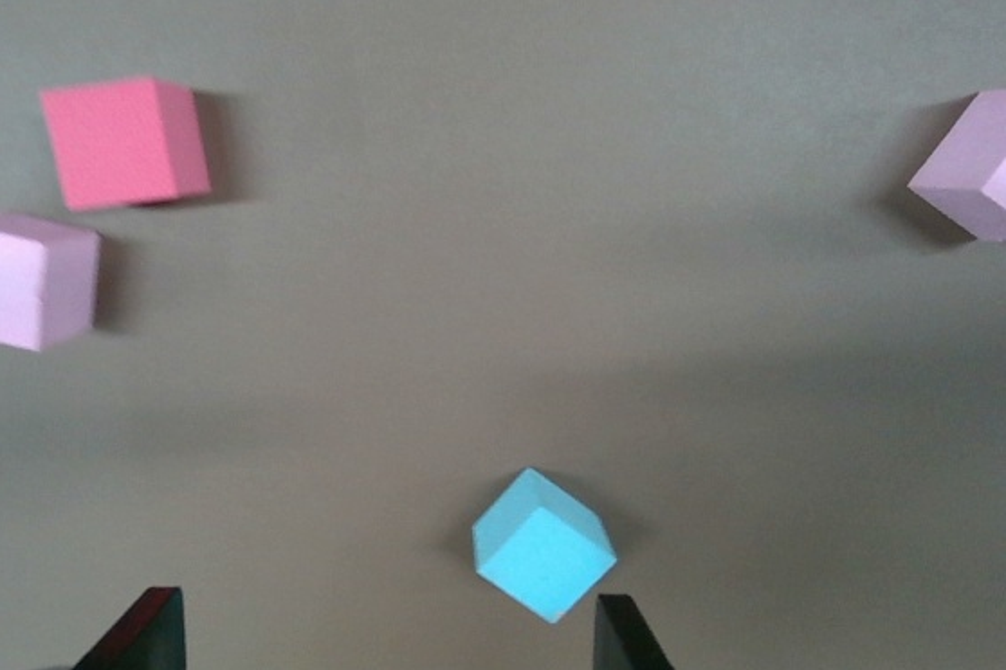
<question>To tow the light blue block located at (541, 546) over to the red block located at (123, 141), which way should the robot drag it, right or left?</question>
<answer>left</answer>
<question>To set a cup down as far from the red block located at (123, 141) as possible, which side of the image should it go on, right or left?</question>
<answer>right</answer>
